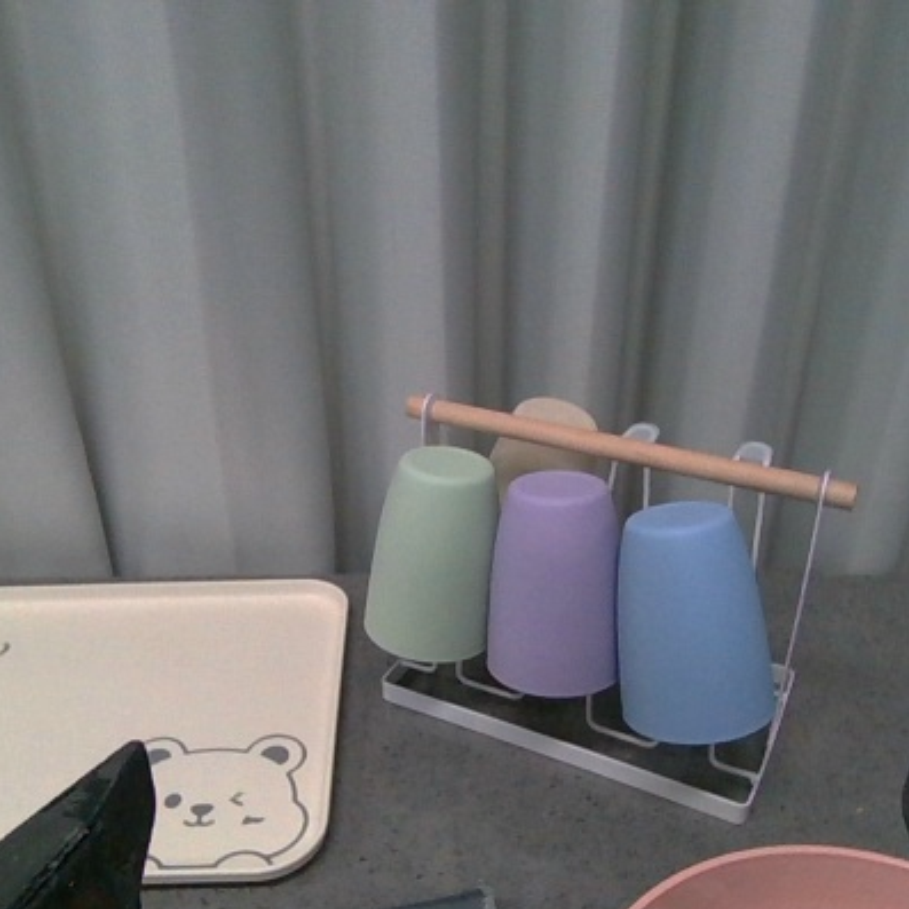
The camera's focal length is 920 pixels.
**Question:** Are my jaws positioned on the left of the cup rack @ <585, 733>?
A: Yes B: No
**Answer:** A

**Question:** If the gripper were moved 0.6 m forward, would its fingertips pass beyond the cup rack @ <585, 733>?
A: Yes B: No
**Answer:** A

